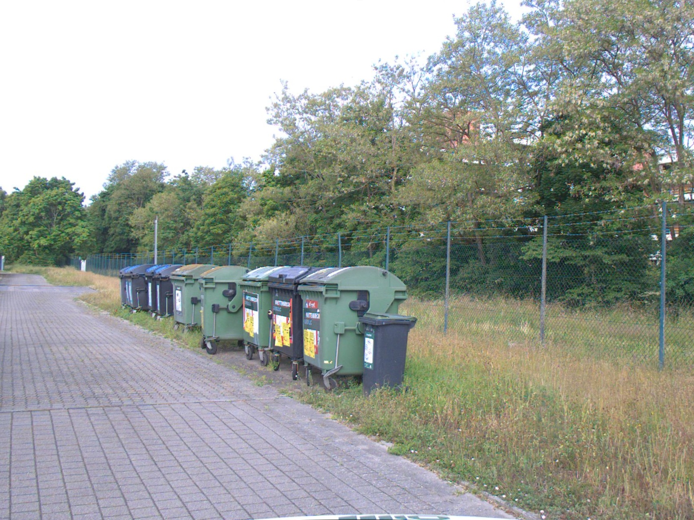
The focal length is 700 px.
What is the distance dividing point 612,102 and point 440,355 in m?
19.5

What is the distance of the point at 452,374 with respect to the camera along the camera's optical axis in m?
8.98

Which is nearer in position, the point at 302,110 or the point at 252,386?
the point at 252,386

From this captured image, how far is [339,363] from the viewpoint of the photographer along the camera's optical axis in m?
7.99

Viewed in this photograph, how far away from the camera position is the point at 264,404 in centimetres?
757

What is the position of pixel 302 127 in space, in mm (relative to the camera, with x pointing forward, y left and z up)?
(52938, 3387, 9592)

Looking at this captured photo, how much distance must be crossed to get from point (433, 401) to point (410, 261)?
33862 mm

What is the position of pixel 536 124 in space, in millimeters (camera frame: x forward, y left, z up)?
(31608, -8590, 5886)

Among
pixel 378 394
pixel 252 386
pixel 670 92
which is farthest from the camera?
pixel 670 92

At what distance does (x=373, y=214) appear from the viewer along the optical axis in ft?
156

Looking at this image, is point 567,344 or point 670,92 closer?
point 567,344

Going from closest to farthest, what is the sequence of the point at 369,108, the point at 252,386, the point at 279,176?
1. the point at 252,386
2. the point at 369,108
3. the point at 279,176

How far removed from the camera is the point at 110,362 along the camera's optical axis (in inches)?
389

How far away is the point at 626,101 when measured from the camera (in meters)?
27.2

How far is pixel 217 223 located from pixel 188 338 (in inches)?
2338

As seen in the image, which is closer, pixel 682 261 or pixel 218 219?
pixel 682 261

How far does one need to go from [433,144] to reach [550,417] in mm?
34901

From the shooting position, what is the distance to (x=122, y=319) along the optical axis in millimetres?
19855

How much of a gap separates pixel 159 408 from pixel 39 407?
3.76ft

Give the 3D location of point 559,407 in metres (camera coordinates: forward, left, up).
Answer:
(6.29, -1.92, -1.27)

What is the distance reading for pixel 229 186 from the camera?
241ft

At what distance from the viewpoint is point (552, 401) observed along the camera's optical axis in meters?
6.51

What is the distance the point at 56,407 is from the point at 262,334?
151 inches
